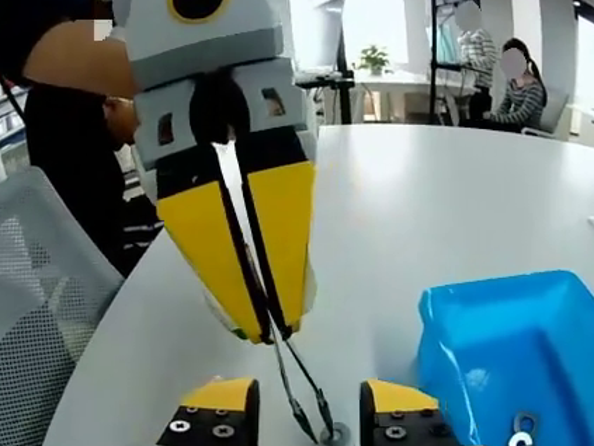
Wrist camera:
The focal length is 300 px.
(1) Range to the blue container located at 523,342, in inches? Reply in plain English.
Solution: Estimated at 5.7 inches.
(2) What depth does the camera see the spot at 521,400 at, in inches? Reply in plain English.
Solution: It's 4.5 inches away.
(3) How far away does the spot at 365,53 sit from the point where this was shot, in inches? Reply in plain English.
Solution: It's roughly 106.0 inches from the lens.
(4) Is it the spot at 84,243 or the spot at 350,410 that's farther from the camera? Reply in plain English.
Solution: The spot at 84,243, I'd say.
